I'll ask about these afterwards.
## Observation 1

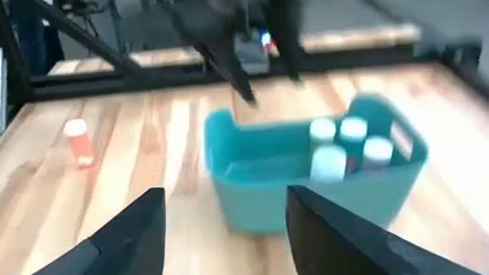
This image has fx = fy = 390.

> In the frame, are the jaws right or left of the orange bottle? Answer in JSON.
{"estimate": "right"}
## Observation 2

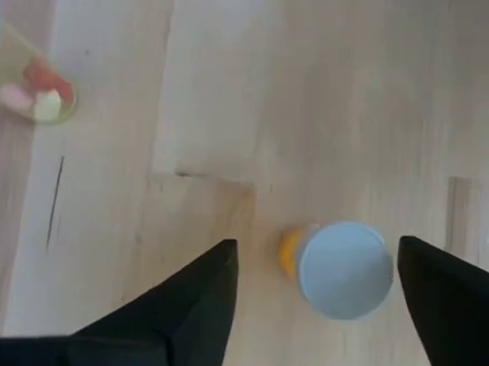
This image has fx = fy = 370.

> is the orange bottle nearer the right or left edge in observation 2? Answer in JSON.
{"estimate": "right"}
